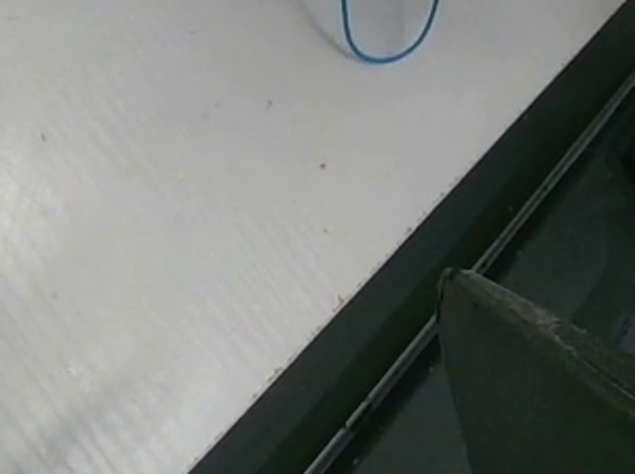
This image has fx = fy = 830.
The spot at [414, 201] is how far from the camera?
I'd estimate 31.7 cm.
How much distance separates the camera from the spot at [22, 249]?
Somewhere near 21.4 cm.
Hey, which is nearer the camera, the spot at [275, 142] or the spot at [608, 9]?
Going with the spot at [275, 142].
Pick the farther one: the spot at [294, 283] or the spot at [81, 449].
The spot at [294, 283] is further.
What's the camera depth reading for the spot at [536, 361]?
The camera is 11.1 cm from the spot at [536, 361].
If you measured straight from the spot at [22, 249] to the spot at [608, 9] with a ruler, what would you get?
Somewhere around 34.1 cm.
